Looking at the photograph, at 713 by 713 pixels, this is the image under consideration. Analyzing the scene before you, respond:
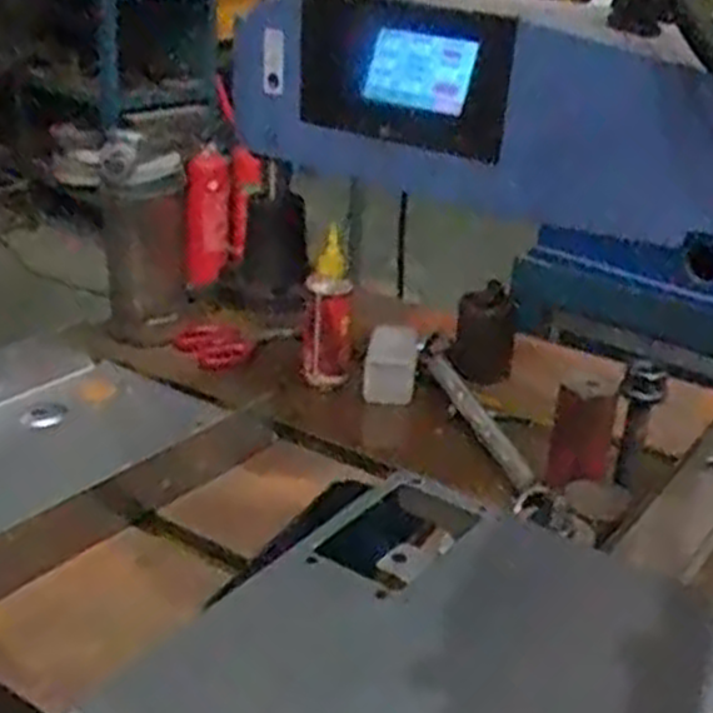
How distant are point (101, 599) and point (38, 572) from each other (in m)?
0.045

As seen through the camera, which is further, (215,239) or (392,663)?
(215,239)

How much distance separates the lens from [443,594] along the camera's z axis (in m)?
0.390

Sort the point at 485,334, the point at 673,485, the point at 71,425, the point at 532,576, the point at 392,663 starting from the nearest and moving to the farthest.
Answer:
the point at 392,663
the point at 532,576
the point at 673,485
the point at 71,425
the point at 485,334

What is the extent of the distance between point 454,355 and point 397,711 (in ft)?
1.733

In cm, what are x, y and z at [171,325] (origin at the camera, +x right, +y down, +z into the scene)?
(-17.2, -2.8, 91.4)

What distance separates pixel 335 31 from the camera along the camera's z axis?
847mm

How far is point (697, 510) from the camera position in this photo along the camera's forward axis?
542 mm

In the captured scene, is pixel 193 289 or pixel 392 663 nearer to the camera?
pixel 392 663

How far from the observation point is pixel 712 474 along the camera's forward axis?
0.572 metres

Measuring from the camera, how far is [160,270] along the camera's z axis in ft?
3.315

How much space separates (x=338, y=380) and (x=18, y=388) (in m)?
0.263

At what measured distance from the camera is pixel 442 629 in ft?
1.212

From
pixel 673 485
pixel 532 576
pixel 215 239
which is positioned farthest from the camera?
pixel 215 239

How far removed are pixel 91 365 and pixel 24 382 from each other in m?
0.069

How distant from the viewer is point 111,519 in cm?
62.0

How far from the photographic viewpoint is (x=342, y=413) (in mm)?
853

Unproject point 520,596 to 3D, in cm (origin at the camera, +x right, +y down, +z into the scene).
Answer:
(6.6, 9.6, 38.6)

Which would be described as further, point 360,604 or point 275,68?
point 275,68

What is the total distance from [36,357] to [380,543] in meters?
0.463

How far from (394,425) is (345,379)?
0.068m

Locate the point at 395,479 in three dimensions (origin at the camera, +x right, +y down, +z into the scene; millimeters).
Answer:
(19, 59, 464)

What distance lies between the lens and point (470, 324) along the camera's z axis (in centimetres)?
85.3
